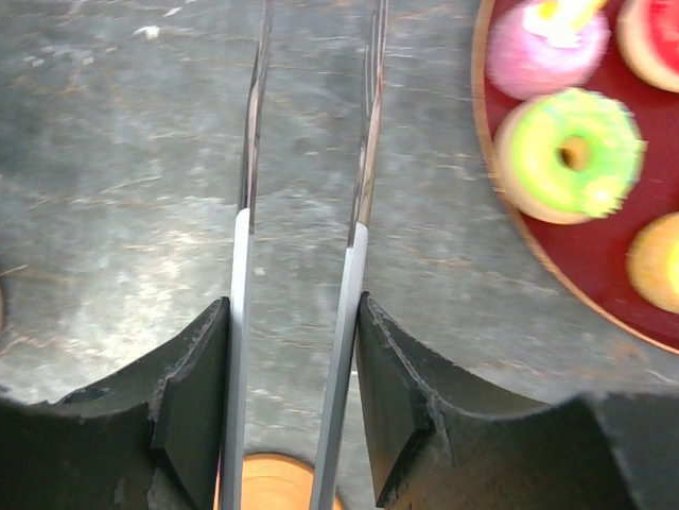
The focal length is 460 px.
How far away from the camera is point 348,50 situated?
10.73 inches

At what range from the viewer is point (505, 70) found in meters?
0.258

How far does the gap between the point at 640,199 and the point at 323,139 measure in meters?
0.183

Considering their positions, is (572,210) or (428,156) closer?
(572,210)

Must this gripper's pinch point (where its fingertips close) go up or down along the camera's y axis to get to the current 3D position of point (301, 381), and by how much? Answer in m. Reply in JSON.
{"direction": "down", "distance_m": 0.055}

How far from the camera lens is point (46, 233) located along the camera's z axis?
0.257 meters

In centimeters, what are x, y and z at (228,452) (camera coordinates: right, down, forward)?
(-3.1, 5.5, 12.5)

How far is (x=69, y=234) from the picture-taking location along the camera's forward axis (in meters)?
0.258

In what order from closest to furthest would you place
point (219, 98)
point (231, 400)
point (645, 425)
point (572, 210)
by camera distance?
1. point (645, 425)
2. point (231, 400)
3. point (572, 210)
4. point (219, 98)

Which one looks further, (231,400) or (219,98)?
(219,98)

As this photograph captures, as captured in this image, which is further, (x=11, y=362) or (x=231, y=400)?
(x=11, y=362)

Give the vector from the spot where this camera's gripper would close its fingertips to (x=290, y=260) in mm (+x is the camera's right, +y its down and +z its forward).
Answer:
(-14, -14, 116)

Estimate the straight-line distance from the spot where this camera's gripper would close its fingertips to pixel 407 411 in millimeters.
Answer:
74

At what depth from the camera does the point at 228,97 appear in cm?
26.7

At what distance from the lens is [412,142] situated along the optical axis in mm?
272

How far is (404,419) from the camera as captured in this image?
0.273ft

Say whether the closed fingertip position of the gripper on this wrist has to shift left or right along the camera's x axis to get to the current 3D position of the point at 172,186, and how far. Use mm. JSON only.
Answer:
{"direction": "left", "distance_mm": 84}

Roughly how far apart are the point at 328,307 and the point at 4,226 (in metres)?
0.199

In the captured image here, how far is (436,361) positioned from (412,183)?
18.7cm

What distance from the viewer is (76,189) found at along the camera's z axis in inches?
10.23

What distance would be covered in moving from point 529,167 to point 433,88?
7.4 cm

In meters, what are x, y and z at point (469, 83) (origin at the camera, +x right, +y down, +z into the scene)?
(0.075, -0.100, 0.275)

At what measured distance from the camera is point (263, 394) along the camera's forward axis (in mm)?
260

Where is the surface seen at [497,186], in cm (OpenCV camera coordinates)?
(9.0, -3.9, 27.3)

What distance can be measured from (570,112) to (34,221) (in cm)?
30.3

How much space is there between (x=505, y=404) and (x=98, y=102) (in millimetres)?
281

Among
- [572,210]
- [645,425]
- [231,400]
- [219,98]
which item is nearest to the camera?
[645,425]
